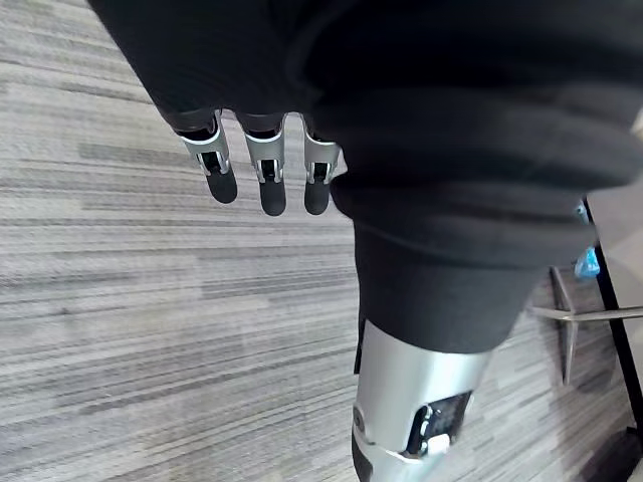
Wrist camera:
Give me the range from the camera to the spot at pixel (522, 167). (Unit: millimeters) ~51 mm
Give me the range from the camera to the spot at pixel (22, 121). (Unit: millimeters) ~438 mm
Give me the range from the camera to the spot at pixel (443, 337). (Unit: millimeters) ~68 mm
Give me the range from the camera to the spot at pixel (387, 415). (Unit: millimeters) ~79 mm
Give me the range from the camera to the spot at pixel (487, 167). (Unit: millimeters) ~51 mm
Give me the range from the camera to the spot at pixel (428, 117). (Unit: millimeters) ~51 mm
